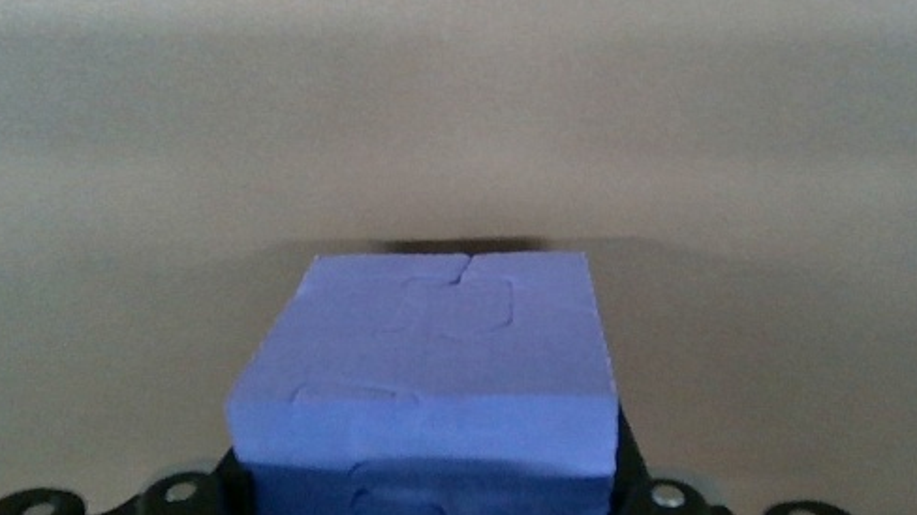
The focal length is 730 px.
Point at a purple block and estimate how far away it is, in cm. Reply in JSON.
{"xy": [421, 414], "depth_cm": 11.2}
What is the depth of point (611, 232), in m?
0.185
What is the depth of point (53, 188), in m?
0.182
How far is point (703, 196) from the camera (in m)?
0.182
